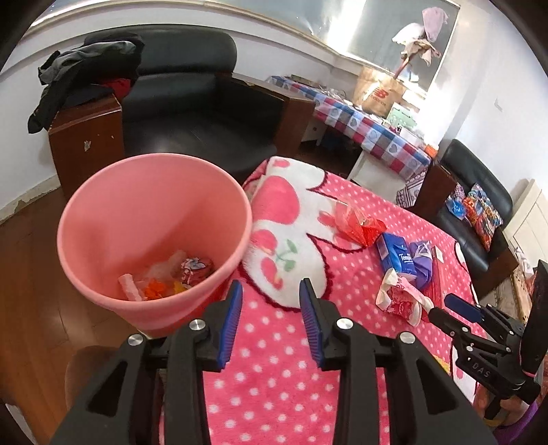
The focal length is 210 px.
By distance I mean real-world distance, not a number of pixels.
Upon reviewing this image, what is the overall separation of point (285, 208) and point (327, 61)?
2.092 metres

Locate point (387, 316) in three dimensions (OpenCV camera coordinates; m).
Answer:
(0.144, 0.104, 0.222)

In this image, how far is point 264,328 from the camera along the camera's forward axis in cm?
17.0

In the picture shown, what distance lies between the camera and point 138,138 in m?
0.578

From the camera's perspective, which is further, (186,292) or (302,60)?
(302,60)

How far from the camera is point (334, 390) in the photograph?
5.85 inches

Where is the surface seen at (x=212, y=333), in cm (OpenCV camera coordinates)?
(-2.4, 4.0, 7.5)

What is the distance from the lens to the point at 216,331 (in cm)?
7.6

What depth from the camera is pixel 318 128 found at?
1637mm

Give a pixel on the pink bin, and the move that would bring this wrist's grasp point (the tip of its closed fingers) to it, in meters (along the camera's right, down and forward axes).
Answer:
(154, 219), offset (-0.191, -0.056, 0.176)

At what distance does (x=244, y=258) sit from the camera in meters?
0.208

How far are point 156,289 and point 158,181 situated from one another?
0.175 metres

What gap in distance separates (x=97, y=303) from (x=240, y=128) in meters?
0.816

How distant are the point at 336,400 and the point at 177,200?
33.0cm

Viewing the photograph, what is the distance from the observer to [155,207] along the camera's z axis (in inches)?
11.55

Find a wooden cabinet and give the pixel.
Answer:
(86, 137)

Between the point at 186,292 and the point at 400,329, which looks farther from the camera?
the point at 400,329

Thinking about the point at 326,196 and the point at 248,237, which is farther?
the point at 326,196

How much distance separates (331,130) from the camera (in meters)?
1.731
